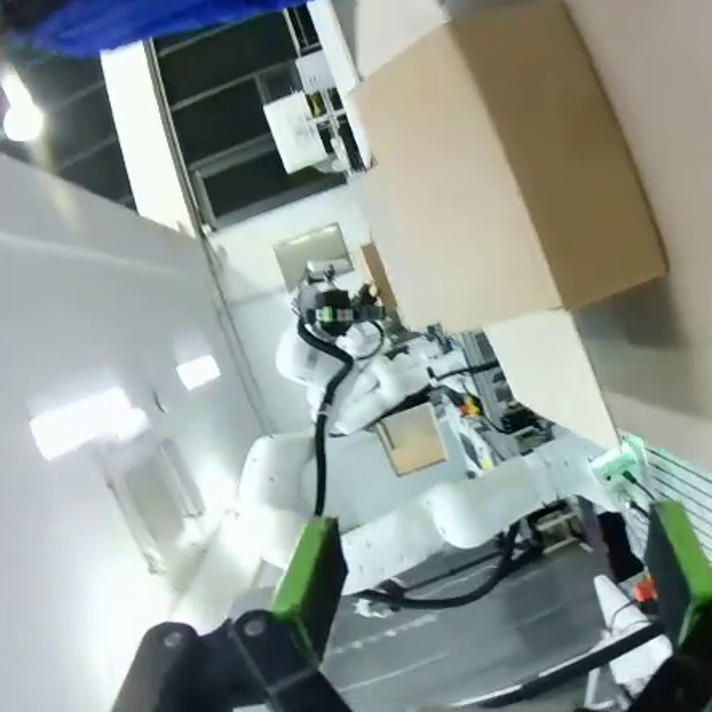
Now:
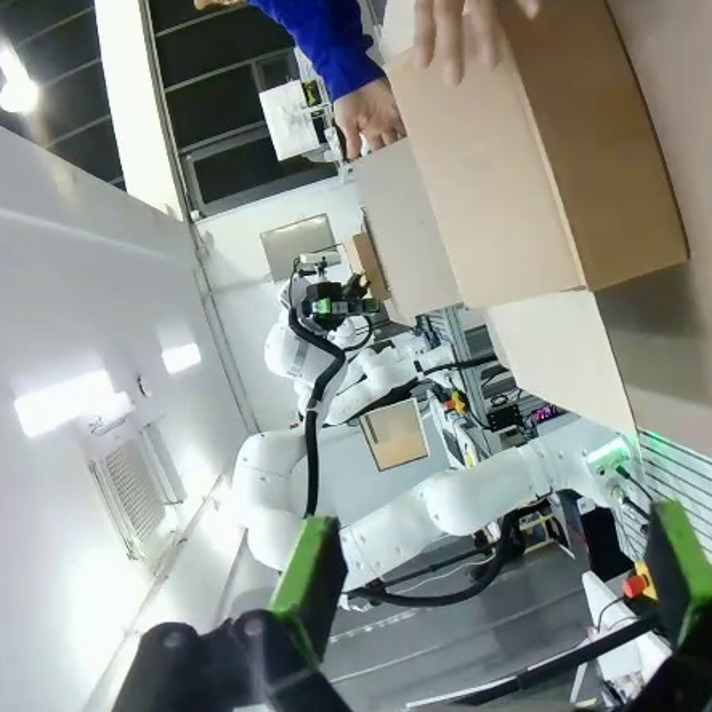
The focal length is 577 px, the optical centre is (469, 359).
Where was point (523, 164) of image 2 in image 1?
[492, 184]
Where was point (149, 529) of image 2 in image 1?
[170, 543]
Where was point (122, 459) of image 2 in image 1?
[140, 474]
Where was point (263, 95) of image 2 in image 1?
[268, 108]
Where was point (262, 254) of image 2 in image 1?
[275, 265]
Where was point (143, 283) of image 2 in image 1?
[156, 299]
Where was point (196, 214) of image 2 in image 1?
[208, 228]
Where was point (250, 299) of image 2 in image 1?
[265, 310]
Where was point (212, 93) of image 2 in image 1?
[217, 108]
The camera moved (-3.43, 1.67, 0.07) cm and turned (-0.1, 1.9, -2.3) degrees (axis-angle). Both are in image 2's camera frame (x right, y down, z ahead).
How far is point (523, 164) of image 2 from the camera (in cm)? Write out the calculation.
Same point in image 1: (492, 184)
Lens distortion: too large to triangulate
Estimated depth ≈ 43.9 cm
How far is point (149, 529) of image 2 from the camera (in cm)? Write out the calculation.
Same point in image 1: (170, 543)
Lens distortion: too large to triangulate
Estimated depth ≈ 304.8 cm
